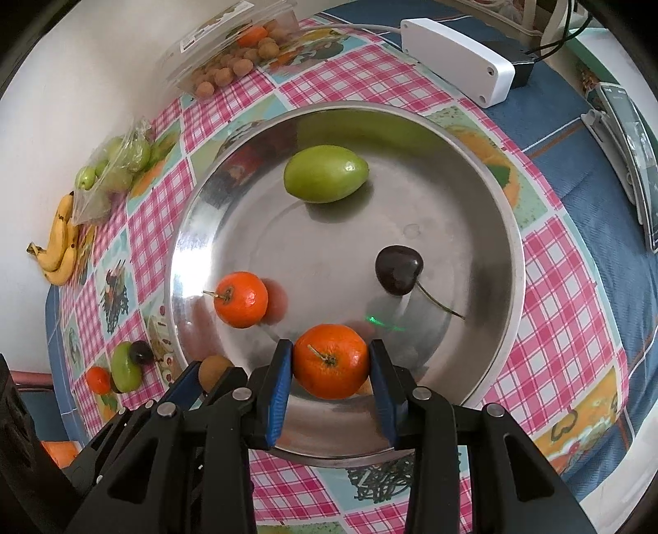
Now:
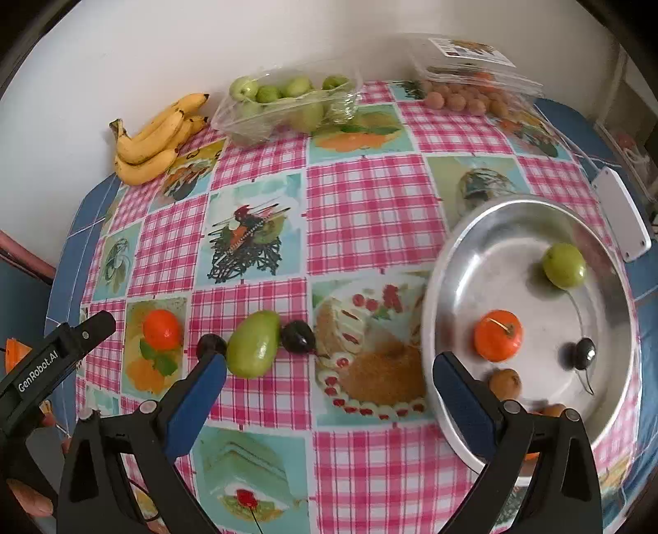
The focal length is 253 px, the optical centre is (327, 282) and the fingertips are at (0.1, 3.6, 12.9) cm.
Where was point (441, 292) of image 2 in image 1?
[176, 285]
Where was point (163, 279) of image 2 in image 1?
[94, 345]
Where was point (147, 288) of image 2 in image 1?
[90, 356]
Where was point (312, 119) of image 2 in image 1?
[119, 179]
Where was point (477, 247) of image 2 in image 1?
[217, 216]
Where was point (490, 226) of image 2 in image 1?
[222, 188]
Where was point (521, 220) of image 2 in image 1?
[264, 156]
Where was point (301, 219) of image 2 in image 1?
[130, 265]
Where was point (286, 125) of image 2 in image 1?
[113, 191]
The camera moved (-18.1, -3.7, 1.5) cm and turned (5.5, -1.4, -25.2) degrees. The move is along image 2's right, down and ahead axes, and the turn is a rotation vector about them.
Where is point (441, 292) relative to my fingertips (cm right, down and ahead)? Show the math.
Same point in image 1: (176, 285)
Lens distortion: too large to triangulate
Estimated depth ≈ 15.7 cm
Right of the camera ≈ 7.6 cm
Down from the camera ≈ 0.7 cm
Offset = (right, down, depth) - fingertips = (7.6, 0.7, 15.7) - (0.1, 3.6, 12.9) = (7.5, -2.9, 2.8) cm
Would closing now pinch that exact spot? no
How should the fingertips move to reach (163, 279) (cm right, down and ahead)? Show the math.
Same point in image 1: (94, 345)
Lens distortion: too large to triangulate
Estimated depth ≈ 24.7 cm
Right of the camera ≈ -18.9 cm
Down from the camera ≈ -0.3 cm
Offset = (right, down, depth) - fingertips = (-18.9, -0.3, 24.7) - (0.1, 3.6, 12.9) = (-19.0, -3.9, 11.8) cm
Would closing now pinch that exact spot? no
